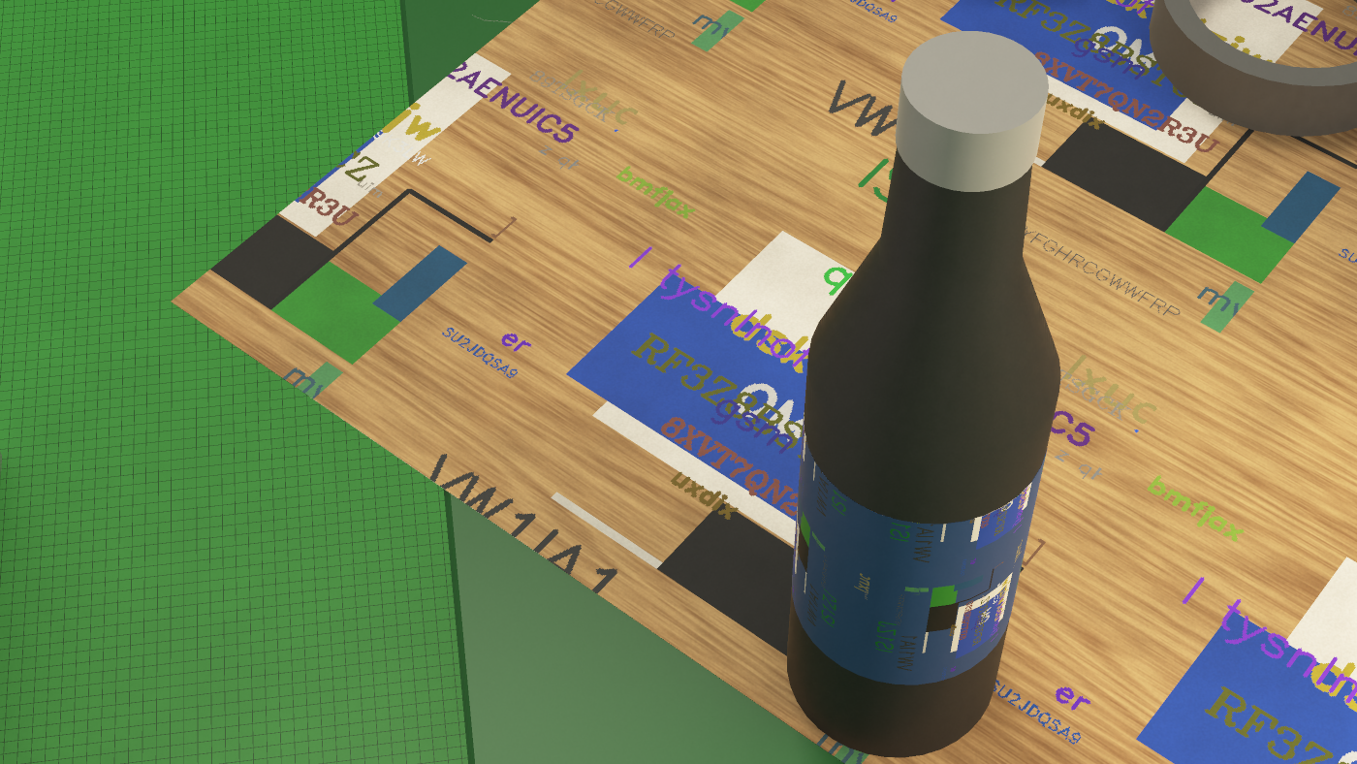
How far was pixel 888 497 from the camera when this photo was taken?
20.35 inches

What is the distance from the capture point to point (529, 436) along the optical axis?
0.681 meters

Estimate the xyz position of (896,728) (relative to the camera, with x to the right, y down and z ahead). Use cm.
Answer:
(5.9, 9.5, 59.9)

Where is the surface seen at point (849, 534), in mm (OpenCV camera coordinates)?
(42, 37, 537)

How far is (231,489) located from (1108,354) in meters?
0.826

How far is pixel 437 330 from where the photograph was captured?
707mm

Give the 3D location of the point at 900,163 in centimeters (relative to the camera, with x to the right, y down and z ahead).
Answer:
(4.7, -4.6, 46.2)

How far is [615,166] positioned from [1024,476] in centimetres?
27.1

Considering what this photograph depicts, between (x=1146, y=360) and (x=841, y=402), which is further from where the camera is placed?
(x=1146, y=360)

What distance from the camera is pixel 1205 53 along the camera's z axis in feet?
2.468

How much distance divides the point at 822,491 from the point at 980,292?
8.0 centimetres

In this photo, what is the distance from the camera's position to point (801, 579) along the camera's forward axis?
0.579m

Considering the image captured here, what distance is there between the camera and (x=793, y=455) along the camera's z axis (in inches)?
26.63

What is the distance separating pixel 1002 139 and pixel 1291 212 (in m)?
0.329

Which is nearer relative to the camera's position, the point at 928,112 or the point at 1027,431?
the point at 928,112

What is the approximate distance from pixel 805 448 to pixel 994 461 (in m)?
0.053

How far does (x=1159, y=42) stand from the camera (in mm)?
777

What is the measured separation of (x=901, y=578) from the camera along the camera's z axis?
0.541 meters

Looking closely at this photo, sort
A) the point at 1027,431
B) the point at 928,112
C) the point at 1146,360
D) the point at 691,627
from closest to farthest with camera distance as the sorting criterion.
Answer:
1. the point at 928,112
2. the point at 1027,431
3. the point at 691,627
4. the point at 1146,360

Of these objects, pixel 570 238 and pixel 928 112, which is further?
pixel 570 238

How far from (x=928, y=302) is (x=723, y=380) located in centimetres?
21.8

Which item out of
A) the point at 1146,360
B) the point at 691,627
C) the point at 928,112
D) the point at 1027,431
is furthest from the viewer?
the point at 1146,360

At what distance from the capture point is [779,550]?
655 mm
